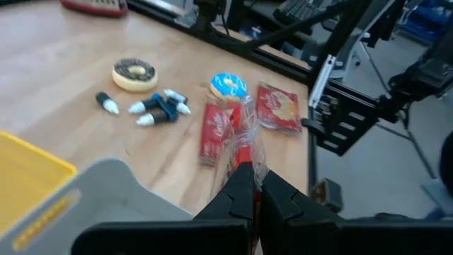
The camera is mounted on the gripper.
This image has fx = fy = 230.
Horizontal direction for moving the yellow basket seen at <35, 173> to the donut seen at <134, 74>? (left/right) right
Does the yellow basket seen at <35, 173> have to move farther from or closer to the camera to get to the red snack packet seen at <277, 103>? farther
What horizontal direction, left or right, takes the red snack packet to the donut in this picture? left
In the image, does the yellow basket seen at <35, 173> appear up or down from the donut? down
In this photo, which way must the red snack packet travel vertically to reach the yellow basket seen at <35, 173>: up or down? down
Please say whether the donut is narrow enough for gripper fingers that open to 10 centimetres. Yes.
With respect to the camera, is the yellow basket seen at <35, 173> moved farther or closer when it's brought to the donut? farther
